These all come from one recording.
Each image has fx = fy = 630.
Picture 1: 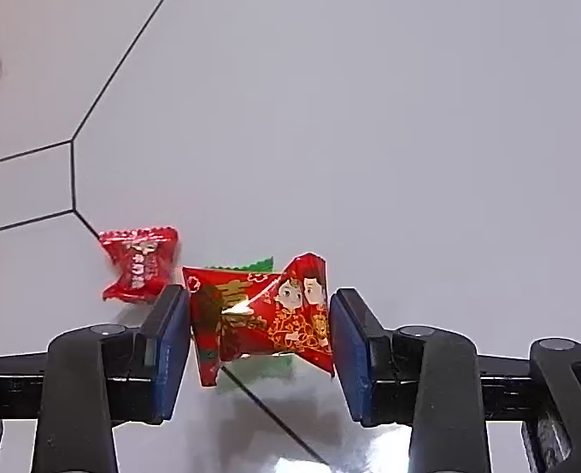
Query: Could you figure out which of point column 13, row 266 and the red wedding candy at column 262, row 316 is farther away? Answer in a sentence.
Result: Ranking point column 13, row 266 and the red wedding candy at column 262, row 316 by depth, the farther comes out as point column 13, row 266.
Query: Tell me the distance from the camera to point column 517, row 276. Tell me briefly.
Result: Point column 517, row 276 lies at roughly 9.5in from the camera.
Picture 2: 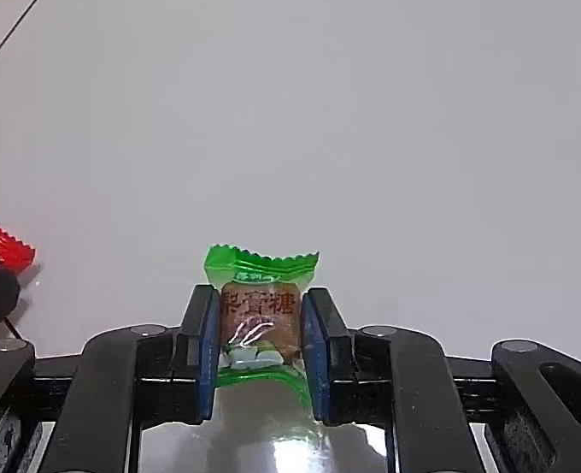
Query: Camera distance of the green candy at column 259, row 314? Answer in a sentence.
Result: The distance between the lens and the green candy at column 259, row 314 is 5.7in.
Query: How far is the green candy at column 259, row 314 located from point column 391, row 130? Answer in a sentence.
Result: The distance of the green candy at column 259, row 314 from point column 391, row 130 is about 4.6in.
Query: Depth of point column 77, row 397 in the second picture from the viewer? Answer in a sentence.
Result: The photo places point column 77, row 397 in the second picture at a depth of 3.0in.
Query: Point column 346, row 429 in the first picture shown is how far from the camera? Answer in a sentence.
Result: Point column 346, row 429 in the first picture shown lies at roughly 8.6in from the camera.
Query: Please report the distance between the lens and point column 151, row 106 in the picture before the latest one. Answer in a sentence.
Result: Point column 151, row 106 in the picture before the latest one has a depth from the camera of 12.4in.
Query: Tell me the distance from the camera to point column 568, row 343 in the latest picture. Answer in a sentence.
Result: Relative to the camera, point column 568, row 343 in the latest picture sits at a depth of 7.3in.
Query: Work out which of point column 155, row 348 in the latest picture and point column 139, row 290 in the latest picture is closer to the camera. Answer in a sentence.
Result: Comparing point column 155, row 348 in the latest picture and point column 139, row 290 in the latest picture, the smaller distance from the camera belongs to point column 155, row 348 in the latest picture.
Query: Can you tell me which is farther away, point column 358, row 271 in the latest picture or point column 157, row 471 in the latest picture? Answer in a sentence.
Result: Of point column 358, row 271 in the latest picture and point column 157, row 471 in the latest picture, the more distant from the viewpoint is point column 358, row 271 in the latest picture.
